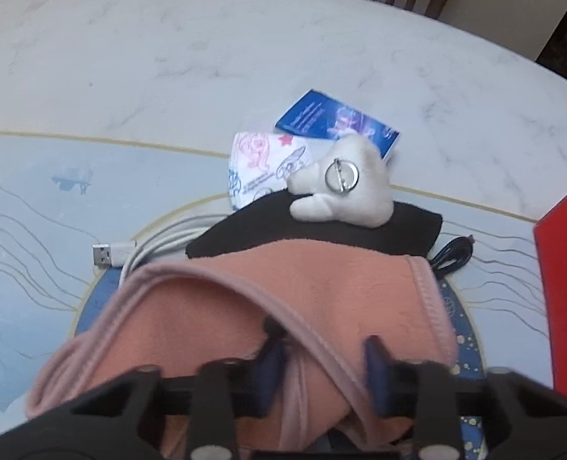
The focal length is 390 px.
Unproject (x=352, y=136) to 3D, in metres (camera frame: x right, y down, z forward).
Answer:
(0.037, -0.052, 0.210)

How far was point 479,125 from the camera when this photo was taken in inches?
12.31

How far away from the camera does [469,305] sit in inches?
8.71

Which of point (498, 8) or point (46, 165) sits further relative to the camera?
point (498, 8)

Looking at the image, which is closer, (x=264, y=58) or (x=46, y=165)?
(x=46, y=165)

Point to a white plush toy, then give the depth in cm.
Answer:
[345,186], 20.0 cm

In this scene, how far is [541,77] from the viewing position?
0.39m

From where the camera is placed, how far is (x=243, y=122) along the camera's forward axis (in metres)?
0.28

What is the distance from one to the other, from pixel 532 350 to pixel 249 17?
1.293 feet

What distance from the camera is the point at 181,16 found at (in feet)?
1.17

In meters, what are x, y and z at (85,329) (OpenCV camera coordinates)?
(-0.113, 0.053, 0.193)

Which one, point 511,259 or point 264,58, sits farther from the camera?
point 264,58

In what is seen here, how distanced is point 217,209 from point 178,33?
21.5 centimetres

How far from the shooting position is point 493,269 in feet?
0.78

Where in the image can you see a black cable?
[454, 254]

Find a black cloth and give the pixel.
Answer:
(324, 233)

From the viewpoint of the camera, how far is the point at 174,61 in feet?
1.03

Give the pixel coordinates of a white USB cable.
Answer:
(111, 255)

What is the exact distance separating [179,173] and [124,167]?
1.62 inches

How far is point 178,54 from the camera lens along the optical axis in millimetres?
320

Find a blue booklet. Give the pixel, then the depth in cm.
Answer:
(329, 116), 25.2 cm

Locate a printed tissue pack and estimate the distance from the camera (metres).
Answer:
(256, 166), 0.235 metres

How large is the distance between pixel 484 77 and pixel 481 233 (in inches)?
8.55
